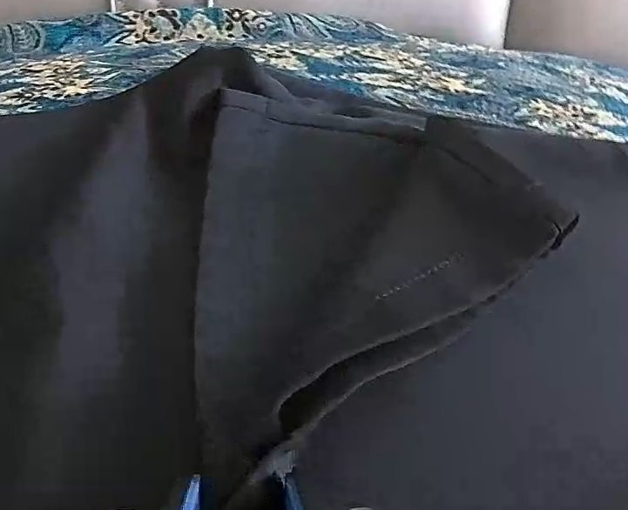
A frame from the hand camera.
Need depth of point (160, 165) from the camera. A rough figure will do.
About 25 cm

Need depth of point (563, 412) from the camera. A rough figure will do.
About 19 cm

Need depth of point (52, 187) from the camera. A rough figure will do.
About 23 cm

Need depth of point (597, 374) from the camera. A rough figure will do.
About 20 cm

Need depth of point (471, 469) from the camera. A rough figure will do.
About 17 cm

Need depth of point (188, 417) from the camera. A rough figure will do.
About 17 cm

At what distance from the camera does point (462, 285) appear? A rough figure will do.
About 21 cm

